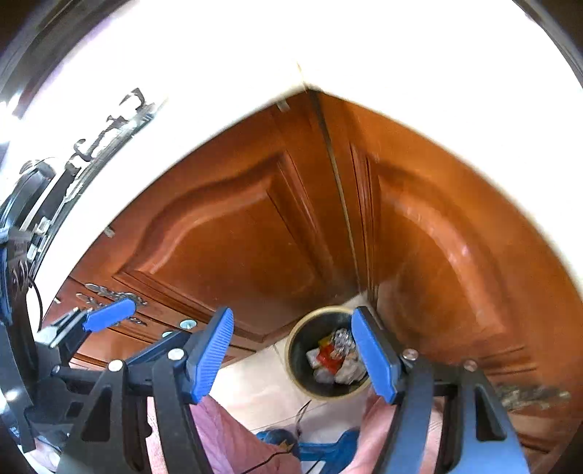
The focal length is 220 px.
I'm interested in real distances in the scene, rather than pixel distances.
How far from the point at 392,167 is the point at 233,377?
0.857 meters

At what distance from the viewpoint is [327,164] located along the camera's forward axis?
26.7cm

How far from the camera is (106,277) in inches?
9.39

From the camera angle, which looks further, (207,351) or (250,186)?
(250,186)

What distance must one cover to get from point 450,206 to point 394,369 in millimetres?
107

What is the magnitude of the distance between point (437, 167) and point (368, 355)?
11.0cm

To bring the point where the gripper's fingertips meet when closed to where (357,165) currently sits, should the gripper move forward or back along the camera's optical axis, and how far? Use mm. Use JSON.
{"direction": "forward", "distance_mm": 91}

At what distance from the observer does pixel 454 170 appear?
9.2cm

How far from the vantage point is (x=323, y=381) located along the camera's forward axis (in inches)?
22.57

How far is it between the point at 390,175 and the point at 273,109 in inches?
4.98

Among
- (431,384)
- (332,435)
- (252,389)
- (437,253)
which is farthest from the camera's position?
(252,389)

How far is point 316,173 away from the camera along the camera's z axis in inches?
10.73

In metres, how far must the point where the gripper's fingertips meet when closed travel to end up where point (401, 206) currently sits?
0.135

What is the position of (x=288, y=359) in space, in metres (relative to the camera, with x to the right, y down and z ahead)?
(-0.009, 0.271, 0.500)

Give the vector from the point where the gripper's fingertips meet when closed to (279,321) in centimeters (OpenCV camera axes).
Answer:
(-3.7, 16.6, 47.6)

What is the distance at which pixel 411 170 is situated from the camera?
137mm

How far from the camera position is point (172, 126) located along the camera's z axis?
0.152 m

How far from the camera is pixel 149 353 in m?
0.099

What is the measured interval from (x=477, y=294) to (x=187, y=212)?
0.973ft

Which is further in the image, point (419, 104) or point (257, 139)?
point (257, 139)

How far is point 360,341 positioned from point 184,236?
244 millimetres

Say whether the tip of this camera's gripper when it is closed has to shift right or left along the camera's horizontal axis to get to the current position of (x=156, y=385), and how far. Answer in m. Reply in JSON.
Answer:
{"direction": "left", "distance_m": 0.045}

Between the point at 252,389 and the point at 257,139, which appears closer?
the point at 257,139

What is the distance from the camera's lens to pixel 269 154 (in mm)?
227

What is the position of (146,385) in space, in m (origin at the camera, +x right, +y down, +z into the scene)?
(-0.054, 0.050, 0.057)

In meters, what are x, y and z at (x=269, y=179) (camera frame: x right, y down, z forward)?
(-0.027, -0.081, 0.255)

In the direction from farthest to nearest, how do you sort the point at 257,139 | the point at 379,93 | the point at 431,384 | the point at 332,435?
the point at 332,435 → the point at 257,139 → the point at 379,93 → the point at 431,384
